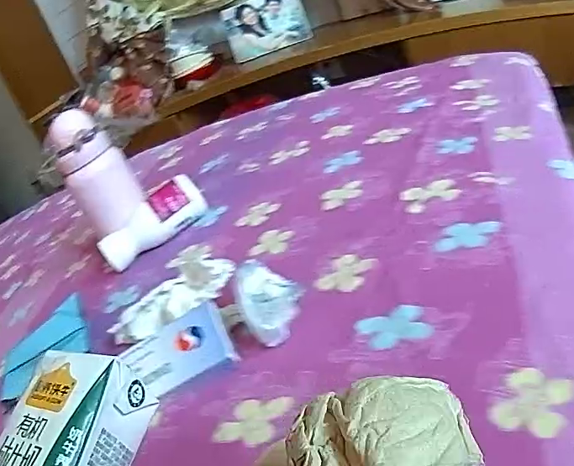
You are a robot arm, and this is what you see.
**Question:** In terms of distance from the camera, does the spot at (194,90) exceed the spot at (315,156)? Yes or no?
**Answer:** yes

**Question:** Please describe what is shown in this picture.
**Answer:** The picture shows a table covered with a purple, flower-patterned tablecloth, on which rest a pink bottle, a white bottle lying on its side, a milk carton, a small box, some crumpled items and a crinkled tan object, with a framed photograph on a wooden surface in the background.

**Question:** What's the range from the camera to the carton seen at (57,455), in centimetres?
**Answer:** 15.6 centimetres

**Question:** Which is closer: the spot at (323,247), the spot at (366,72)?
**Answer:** the spot at (323,247)

